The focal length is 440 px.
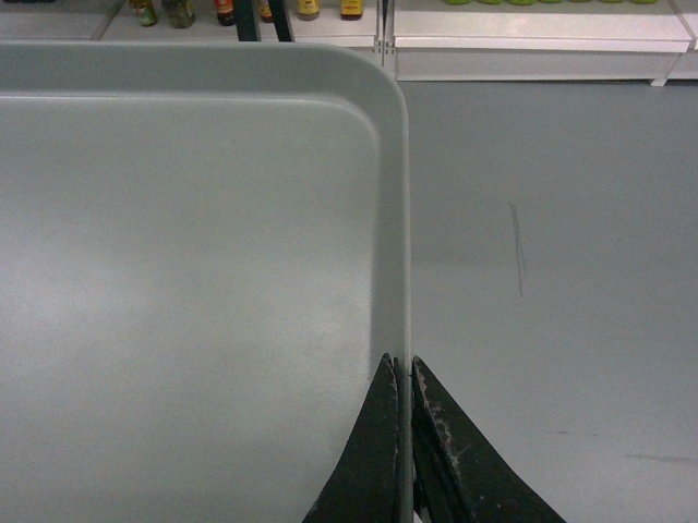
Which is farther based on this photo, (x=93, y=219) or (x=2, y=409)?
(x=93, y=219)

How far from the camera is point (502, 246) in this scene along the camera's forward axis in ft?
3.654

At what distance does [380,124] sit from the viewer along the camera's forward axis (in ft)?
0.463

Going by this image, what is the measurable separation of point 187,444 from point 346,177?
0.283 ft

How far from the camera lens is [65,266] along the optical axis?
121mm

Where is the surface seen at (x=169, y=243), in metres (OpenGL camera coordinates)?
(-0.054, 0.008, -0.125)

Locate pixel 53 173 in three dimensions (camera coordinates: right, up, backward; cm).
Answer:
(-9.6, 3.1, -13.7)

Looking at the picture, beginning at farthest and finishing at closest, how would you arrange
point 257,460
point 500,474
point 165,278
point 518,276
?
1. point 518,276
2. point 165,278
3. point 257,460
4. point 500,474

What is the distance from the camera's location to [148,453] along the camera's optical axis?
0.323 ft

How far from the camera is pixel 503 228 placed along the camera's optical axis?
3.757 feet

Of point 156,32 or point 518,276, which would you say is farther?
point 156,32

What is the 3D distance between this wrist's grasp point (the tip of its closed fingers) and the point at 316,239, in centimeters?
4.5

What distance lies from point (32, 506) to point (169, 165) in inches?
3.82

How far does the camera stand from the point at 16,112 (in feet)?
0.493

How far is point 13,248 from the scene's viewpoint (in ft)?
0.407

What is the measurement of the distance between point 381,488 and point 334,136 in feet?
0.367

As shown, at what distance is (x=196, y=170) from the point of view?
0.138 m

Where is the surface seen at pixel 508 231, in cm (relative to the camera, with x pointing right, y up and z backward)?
(39.8, 10.3, -113.7)

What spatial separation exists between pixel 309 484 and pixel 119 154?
0.118 meters

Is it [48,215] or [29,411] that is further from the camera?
[48,215]

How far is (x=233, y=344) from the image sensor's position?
0.111 meters

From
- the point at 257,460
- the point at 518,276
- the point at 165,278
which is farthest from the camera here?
the point at 518,276

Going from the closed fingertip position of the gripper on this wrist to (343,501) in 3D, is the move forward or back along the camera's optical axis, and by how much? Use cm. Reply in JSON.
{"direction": "back", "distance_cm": 4.1}

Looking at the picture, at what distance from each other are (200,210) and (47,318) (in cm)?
4.9

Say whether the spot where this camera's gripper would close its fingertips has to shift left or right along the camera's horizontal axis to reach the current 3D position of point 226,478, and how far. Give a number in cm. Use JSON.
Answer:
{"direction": "left", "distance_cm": 3.8}

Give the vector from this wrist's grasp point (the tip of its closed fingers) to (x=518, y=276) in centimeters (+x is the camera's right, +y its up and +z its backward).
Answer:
(38.8, 0.9, -96.4)
